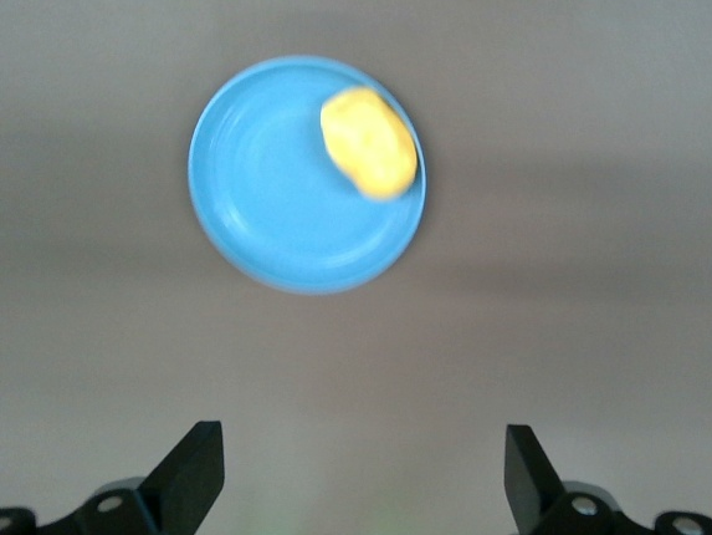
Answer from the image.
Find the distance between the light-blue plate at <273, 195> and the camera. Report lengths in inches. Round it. It's roughly 17 inches from the lens.
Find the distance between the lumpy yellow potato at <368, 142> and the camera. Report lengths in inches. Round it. It's roughly 14 inches from the lens.
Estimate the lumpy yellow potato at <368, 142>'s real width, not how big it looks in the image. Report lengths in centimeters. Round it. Somewhere near 6 centimeters.
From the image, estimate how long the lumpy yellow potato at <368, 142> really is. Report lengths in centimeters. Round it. I'd put the lumpy yellow potato at <368, 142> at 9 centimeters.
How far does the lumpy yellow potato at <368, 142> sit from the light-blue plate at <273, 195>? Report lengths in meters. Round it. I'd say 0.11 meters.
